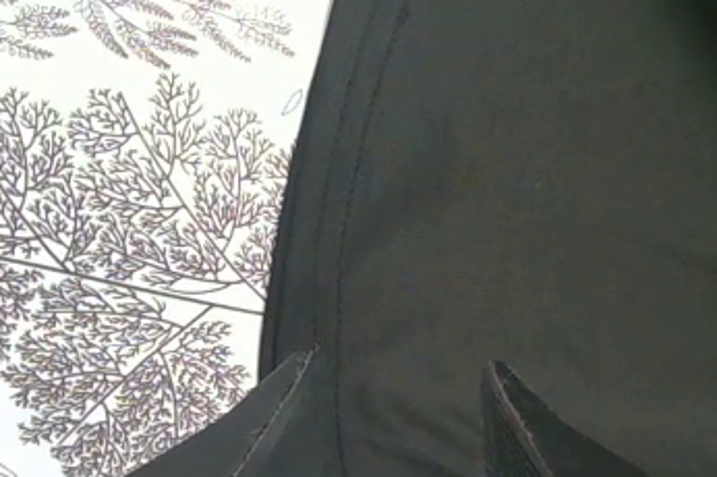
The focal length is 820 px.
Operator: Is the gripper more to the left than the black cloth at column 695, row 106 is? Reply YES or NO.
Robot: YES
Operator: How far away along the pointing direction is the black cloth at column 695, row 106 from the gripper fingertips? No need to be exact.
Robot: 0.09 meters more.
